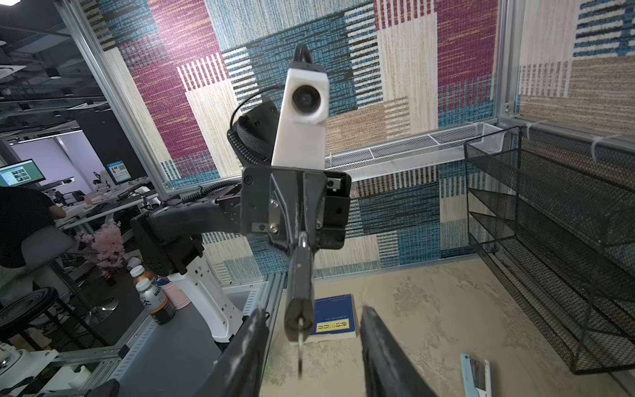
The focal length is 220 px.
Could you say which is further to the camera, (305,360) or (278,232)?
(305,360)

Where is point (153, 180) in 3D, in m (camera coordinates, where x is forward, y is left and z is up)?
(0.719, 0.516, 0.047)

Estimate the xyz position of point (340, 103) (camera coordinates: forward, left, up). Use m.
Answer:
(0.617, -0.072, 0.238)

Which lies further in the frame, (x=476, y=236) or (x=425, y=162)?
(x=476, y=236)

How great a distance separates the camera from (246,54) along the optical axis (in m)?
0.583

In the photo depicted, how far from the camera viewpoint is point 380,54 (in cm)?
56.5

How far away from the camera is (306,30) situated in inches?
21.81

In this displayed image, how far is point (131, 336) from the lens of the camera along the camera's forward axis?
30.72 inches

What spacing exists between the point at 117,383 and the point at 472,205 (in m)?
1.161

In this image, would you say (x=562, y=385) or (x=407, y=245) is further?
(x=407, y=245)

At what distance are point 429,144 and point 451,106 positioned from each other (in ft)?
0.401

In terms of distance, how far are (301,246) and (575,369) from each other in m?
0.544

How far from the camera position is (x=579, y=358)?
381 mm

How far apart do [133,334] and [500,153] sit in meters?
1.248

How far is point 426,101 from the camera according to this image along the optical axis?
0.602 metres

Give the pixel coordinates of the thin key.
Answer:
(300, 343)

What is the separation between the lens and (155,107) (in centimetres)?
64.9

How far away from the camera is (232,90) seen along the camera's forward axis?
620mm
